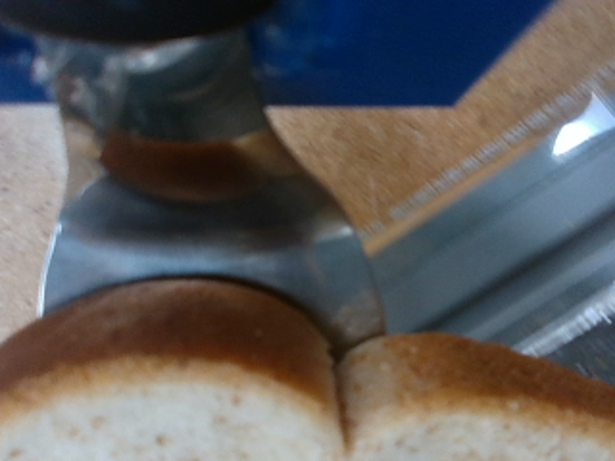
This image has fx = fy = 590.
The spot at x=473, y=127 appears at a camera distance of 214 millimeters.
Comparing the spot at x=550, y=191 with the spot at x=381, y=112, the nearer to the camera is the spot at x=550, y=191.
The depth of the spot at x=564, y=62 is 211 millimeters.
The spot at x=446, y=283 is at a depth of 154 millimeters.
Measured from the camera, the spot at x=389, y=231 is 155 millimeters away.
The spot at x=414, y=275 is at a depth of 154 millimeters.
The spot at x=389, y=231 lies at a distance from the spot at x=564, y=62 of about 107 millimeters.
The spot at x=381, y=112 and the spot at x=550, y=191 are 77 millimeters apart.
